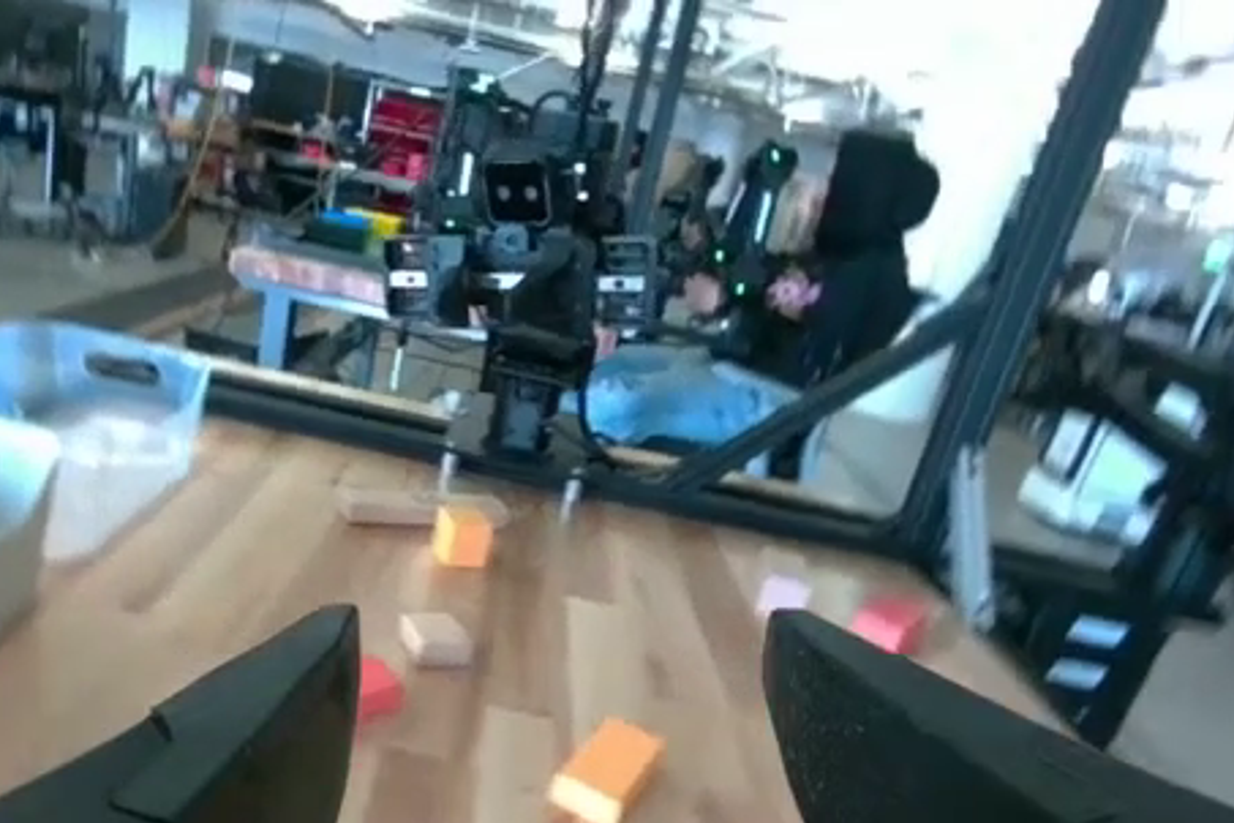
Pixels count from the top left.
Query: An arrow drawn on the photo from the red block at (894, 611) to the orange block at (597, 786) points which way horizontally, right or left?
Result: Left
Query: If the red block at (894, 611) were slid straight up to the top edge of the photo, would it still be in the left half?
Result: No
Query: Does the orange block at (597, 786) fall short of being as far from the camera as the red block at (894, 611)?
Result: Yes
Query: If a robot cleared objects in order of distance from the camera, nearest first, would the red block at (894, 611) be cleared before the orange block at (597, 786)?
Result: No
